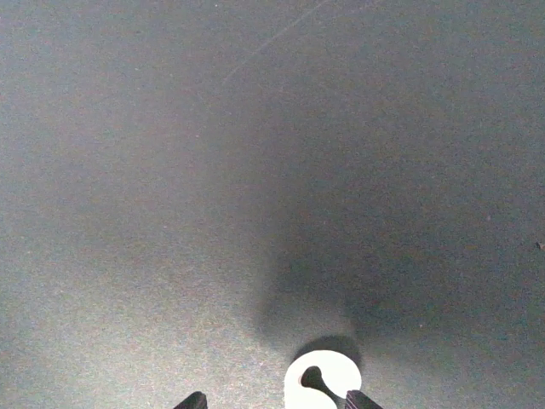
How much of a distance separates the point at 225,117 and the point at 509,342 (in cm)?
12.6

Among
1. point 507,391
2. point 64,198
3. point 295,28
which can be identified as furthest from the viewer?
point 64,198

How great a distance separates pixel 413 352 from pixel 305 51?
0.114 m

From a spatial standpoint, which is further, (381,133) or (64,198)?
(64,198)

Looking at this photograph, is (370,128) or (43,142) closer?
(370,128)

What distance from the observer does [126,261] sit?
0.501 feet

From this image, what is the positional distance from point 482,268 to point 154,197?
124 mm

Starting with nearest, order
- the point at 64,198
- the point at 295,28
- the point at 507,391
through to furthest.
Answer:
1. the point at 507,391
2. the point at 295,28
3. the point at 64,198

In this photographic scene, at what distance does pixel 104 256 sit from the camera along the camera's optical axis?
155 millimetres

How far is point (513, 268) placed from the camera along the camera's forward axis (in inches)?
4.70

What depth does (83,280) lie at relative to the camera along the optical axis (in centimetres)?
15.7

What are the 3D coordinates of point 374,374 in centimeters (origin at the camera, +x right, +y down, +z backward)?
(3.5, 5.9, -12.8)

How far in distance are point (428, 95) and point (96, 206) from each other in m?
0.139

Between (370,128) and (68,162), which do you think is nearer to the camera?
(370,128)

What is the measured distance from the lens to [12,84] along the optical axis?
172mm

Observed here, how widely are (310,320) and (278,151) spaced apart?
0.064 meters

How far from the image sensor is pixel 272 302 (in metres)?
0.137

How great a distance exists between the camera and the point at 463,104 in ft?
0.412

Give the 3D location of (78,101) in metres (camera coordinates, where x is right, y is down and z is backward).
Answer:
(-0.087, -0.046, -0.163)

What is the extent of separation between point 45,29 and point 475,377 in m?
0.227

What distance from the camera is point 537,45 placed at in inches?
4.77

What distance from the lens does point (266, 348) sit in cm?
13.7

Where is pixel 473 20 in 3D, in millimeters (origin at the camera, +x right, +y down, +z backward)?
(68, -63, -126)
